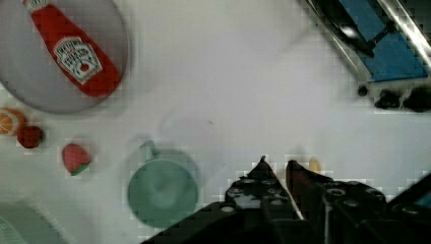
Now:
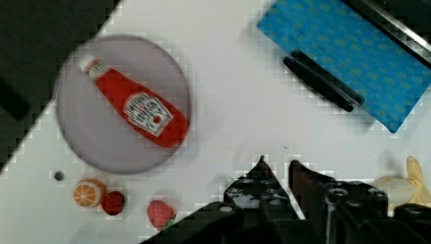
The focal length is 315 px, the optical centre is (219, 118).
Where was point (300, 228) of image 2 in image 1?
on the gripper
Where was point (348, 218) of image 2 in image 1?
on the gripper
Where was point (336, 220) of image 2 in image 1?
on the gripper
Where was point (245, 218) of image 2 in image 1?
on the gripper
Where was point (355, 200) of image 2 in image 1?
on the gripper
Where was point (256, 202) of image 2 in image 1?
on the gripper
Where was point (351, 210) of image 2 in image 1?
on the gripper
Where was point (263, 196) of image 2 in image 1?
on the gripper
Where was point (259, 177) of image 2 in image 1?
on the gripper
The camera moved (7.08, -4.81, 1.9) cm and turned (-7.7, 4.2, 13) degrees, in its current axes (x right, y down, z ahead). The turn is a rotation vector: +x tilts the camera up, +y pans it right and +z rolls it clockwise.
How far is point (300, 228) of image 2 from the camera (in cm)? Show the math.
In image 1: it moves with the camera, so can't triangulate
Depth by eye ≈ 8.8 cm
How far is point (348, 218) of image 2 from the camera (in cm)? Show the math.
In image 1: it moves with the camera, so can't triangulate
Depth by eye ≈ 10.9 cm
